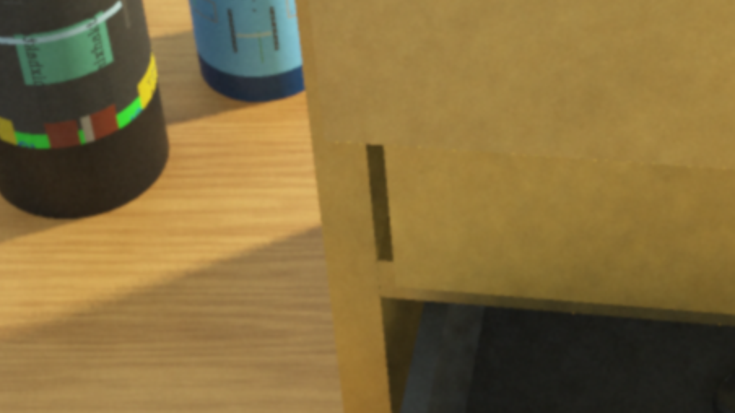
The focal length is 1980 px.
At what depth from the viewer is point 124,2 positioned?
0.765m

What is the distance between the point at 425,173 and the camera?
555mm

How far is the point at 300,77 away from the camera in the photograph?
857 millimetres

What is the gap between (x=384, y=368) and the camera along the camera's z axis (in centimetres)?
63.5

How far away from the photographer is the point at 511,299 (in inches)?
23.74

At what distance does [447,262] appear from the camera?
0.579 m

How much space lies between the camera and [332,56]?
449 millimetres

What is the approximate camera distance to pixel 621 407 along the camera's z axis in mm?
697

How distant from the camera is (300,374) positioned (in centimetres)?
74.6
